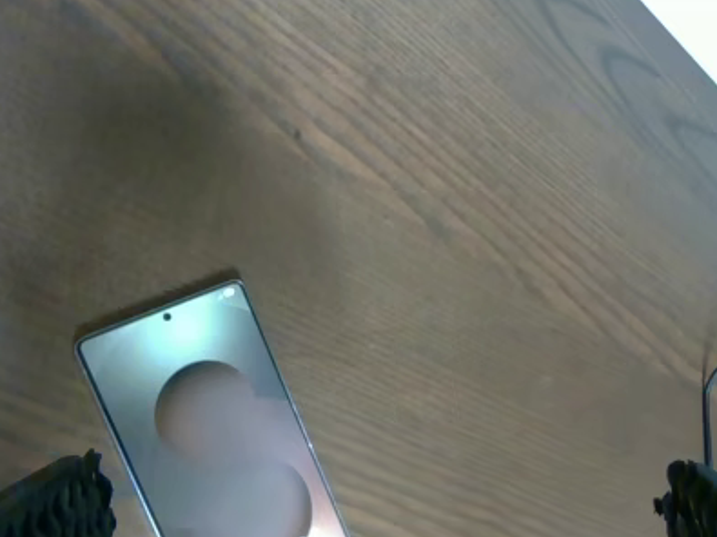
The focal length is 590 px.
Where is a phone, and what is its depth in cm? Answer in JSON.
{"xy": [189, 390], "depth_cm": 26.7}
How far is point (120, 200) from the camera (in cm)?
26.3
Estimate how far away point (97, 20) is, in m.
0.27
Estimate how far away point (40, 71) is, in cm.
25.2
